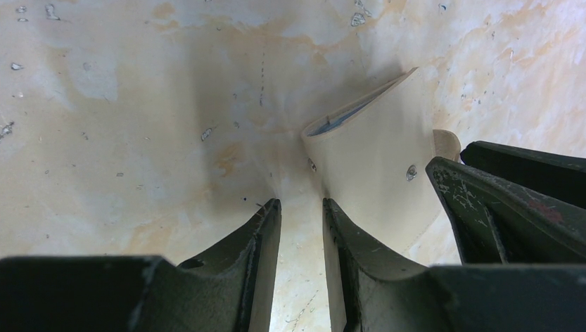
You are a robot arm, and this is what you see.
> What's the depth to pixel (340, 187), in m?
0.146 m from the camera.
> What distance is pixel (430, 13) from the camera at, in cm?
Roughly 15.9 cm.
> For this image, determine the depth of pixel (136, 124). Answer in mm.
Roughly 111 mm from the viewpoint.
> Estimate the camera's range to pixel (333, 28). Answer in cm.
Roughly 13.5 cm.
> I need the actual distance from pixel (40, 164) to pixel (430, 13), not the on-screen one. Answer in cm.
Straight line: 18.6 cm.
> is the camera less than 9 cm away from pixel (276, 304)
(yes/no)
no
